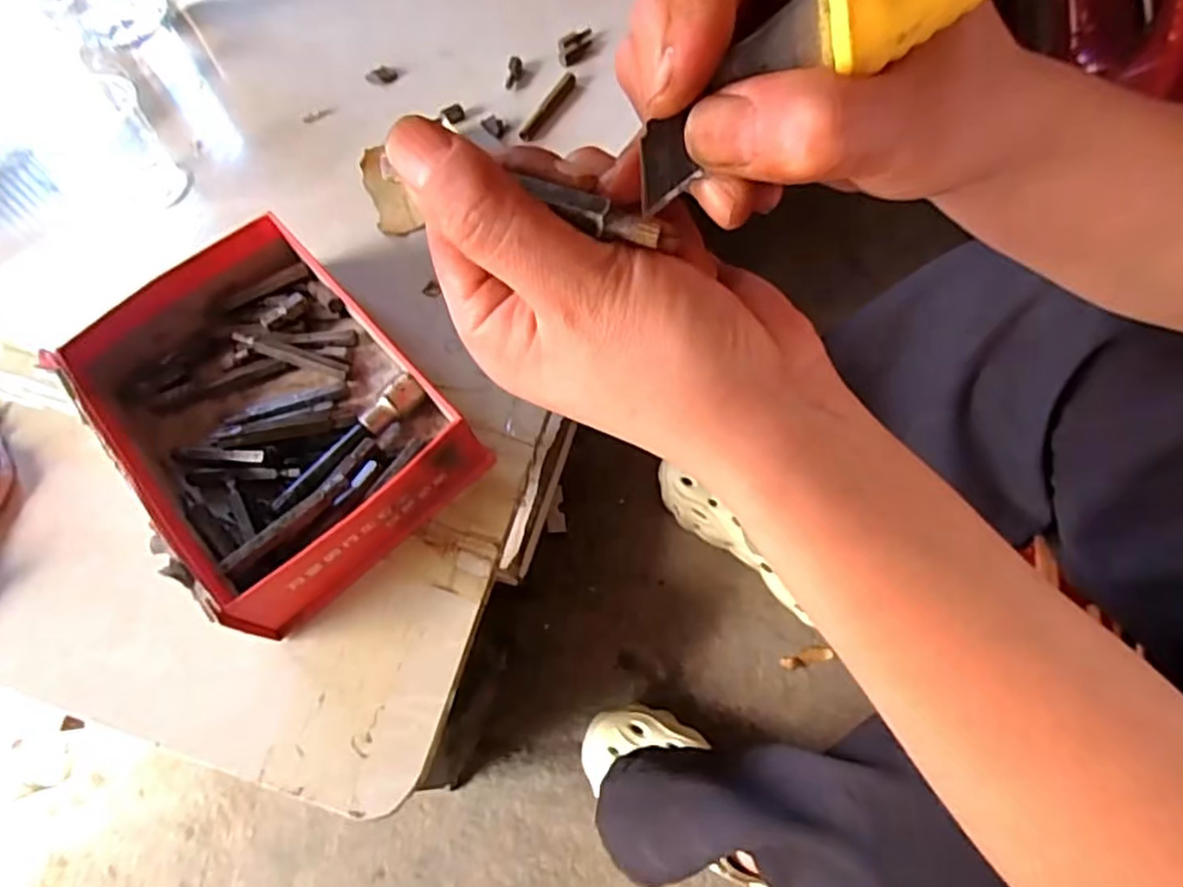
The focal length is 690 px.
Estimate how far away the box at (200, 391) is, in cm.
39.8
